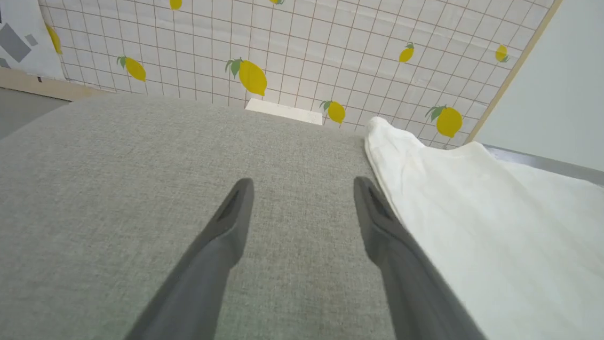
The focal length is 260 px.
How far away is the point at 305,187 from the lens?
0.640 ft

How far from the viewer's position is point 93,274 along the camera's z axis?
0.121 meters

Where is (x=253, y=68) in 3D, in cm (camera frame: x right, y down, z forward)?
(-13.6, -28.3, 72.1)

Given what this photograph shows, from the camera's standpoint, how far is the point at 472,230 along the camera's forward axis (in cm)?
18.6

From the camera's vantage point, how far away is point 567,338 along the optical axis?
0.131 m

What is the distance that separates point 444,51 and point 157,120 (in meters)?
0.706

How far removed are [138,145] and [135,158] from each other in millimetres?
19

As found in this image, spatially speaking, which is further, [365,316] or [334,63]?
[334,63]

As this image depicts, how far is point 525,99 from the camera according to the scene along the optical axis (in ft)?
3.005

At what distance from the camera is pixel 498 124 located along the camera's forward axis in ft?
3.212

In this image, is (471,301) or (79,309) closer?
(79,309)

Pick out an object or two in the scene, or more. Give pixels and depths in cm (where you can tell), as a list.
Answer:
- grey fabric desk (87,225): 14.1 cm
- pale block (284,111)
- lemon-print grid wall (301,38): 66.8 cm

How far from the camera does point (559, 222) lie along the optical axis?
21.6 centimetres

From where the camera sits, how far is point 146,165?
189 mm

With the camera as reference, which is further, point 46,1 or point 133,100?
point 46,1

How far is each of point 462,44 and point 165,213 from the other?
77.6 cm

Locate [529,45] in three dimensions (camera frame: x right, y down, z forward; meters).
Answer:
(0.567, -0.312, 0.644)

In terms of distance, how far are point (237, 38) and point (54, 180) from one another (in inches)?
24.38
